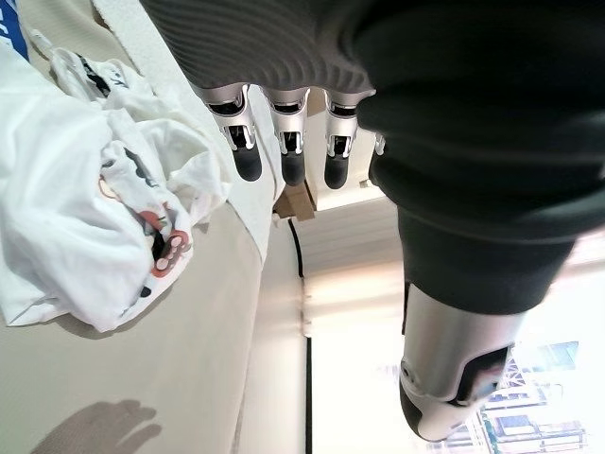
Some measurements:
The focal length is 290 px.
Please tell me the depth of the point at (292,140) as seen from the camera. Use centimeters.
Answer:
Approximately 15.7 centimeters.
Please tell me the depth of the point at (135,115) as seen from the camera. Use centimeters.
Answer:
Approximately 35.5 centimeters.
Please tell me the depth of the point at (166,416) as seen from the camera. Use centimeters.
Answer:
Approximately 41.4 centimeters.
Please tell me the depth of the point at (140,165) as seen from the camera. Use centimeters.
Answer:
Approximately 32.2 centimeters.
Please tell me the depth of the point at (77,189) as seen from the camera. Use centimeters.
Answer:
Approximately 26.6 centimeters.
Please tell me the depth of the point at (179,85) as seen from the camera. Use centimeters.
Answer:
Approximately 53.0 centimeters.
